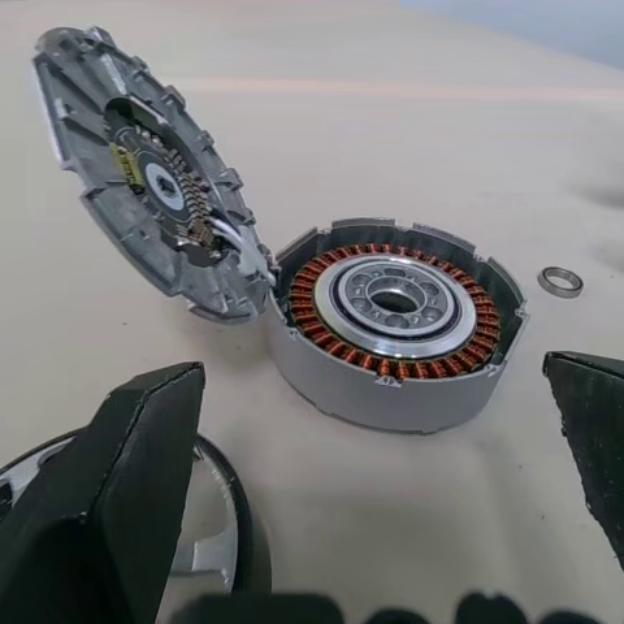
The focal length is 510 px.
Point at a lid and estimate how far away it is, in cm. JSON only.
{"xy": [163, 195], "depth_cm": 14.2}
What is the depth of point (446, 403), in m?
0.15
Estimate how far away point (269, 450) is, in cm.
15.3
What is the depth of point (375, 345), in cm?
15.5
